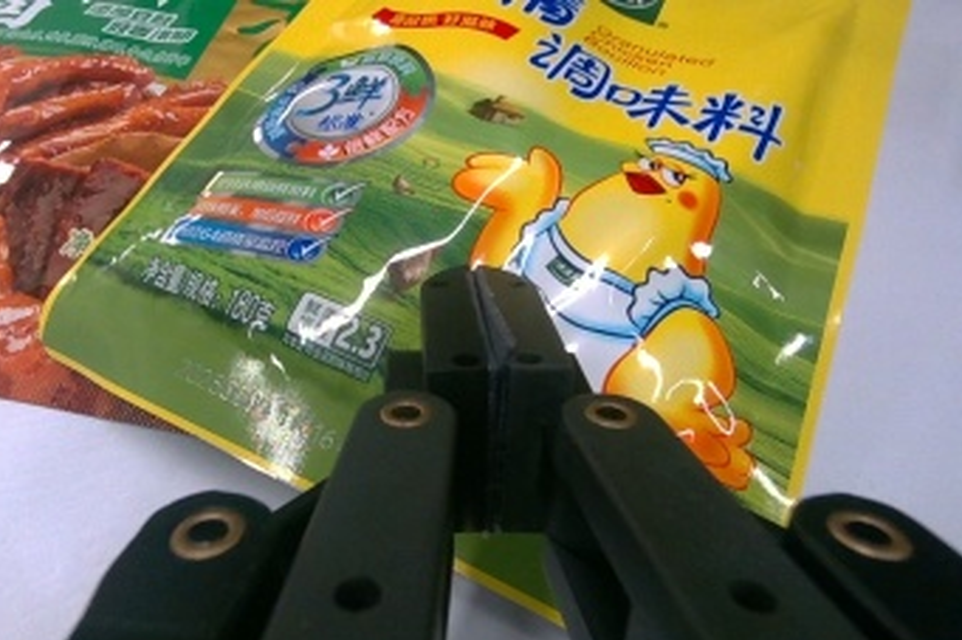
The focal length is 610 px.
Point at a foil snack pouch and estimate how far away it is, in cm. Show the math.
Position in the image: (616, 148)
Opposite edges: (131, 208), (849, 262)
Size in the image = sqrt((849 - 131)^2 + (262 - 208)^2) = 720 px
Real size: about 15.6 cm
Distance = focal length * real size / size in the image = 610 * 15.6 / 720 = 13.2 cm
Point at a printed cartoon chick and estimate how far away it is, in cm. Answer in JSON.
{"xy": [613, 249], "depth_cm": 11.8}
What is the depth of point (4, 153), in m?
0.152
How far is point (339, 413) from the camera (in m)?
0.103
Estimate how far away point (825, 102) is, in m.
0.152
